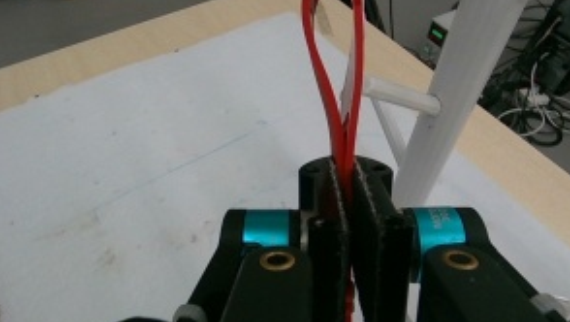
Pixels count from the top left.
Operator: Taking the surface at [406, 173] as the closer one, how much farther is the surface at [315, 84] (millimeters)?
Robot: 177 millimetres more distance.
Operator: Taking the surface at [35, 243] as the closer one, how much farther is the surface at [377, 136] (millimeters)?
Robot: 65 millimetres more distance.
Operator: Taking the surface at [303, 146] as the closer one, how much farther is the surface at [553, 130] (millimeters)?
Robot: 890 millimetres more distance.
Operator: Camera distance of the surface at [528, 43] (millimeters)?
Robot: The surface at [528, 43] sits about 1314 millimetres away.
